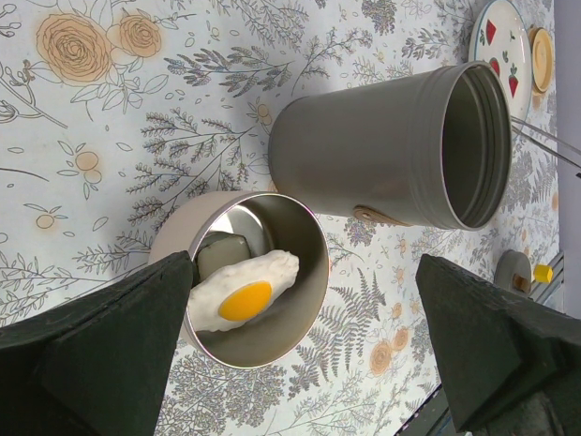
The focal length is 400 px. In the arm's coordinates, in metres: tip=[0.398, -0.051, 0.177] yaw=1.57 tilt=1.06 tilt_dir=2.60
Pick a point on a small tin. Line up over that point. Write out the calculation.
Small tin: at (288, 220)
Where the gripper would land: (143, 236)
Error right in the image ~ 0.093 m
Error up in the image ~ 0.009 m
Image right, in the arm's axes = (cos(yaw), sin(yaw)) = (cos(1.57), sin(1.57)) = (0.001, 1.000)
Image up, in the arm's axes = (-sin(yaw), cos(yaw)) = (-1.000, 0.001)
Move = error right * image right + error up * image up = 0.093 * (0.001, 1.000) + 0.009 * (-1.000, 0.001) = (-0.009, 0.093) m
Goal = tip + move = (0.398, -0.051) + (-0.009, 0.093) = (0.389, 0.042) m
Distance to move = sqrt((-0.009)**2 + 0.093**2) = 0.093 m
Lined up to begin with (within 0.02 m)? 0.093 >= 0.02, so no
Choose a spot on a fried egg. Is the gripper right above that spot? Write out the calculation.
Fried egg: at (243, 288)
Where the gripper would land: (143, 236)
Error right in the image ~ 0.046 m
Error up in the image ~ -0.033 m
Image right, in the arm's axes = (cos(yaw), sin(yaw)) = (cos(1.57), sin(1.57)) = (0.001, 1.000)
Image up, in the arm's axes = (-sin(yaw), cos(yaw)) = (-1.000, 0.001)
Move = error right * image right + error up * image up = 0.046 * (0.001, 1.000) + (-0.033) * (-1.000, 0.001) = (0.033, 0.046) m
Goal = tip + move = (0.398, -0.051) + (0.033, 0.046) = (0.431, -0.005) m
Distance to move = sqrt(0.033**2 + 0.046**2) = 0.057 m
Lined up (within 0.02 m)? 0.057 >= 0.02, so no
